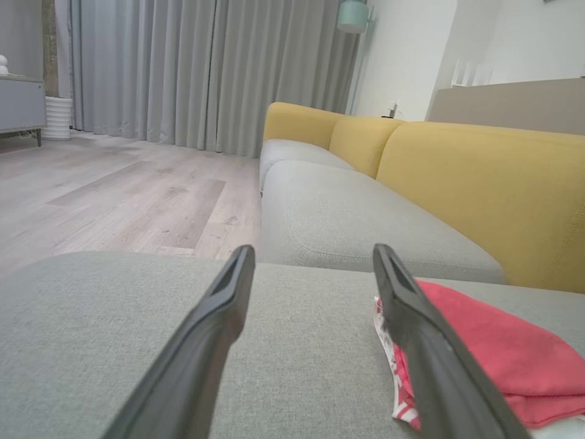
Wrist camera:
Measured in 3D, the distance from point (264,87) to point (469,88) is 95 in.
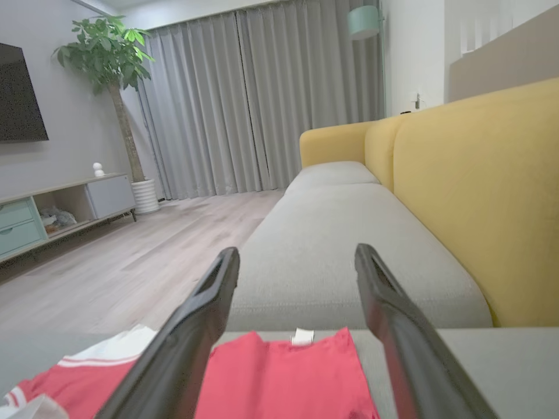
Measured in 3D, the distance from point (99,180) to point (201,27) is 84 in.
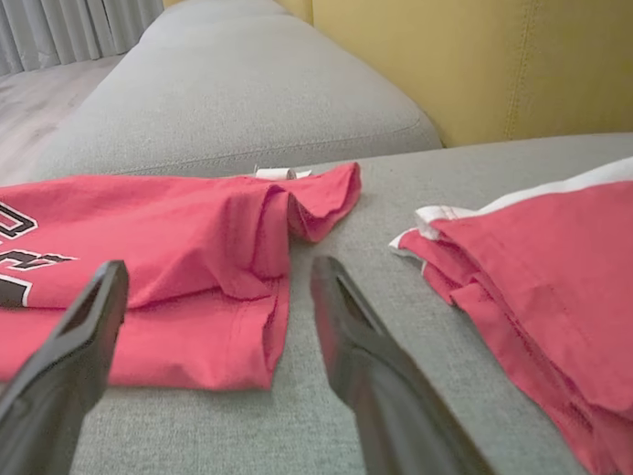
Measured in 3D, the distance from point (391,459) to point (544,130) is 21 in.
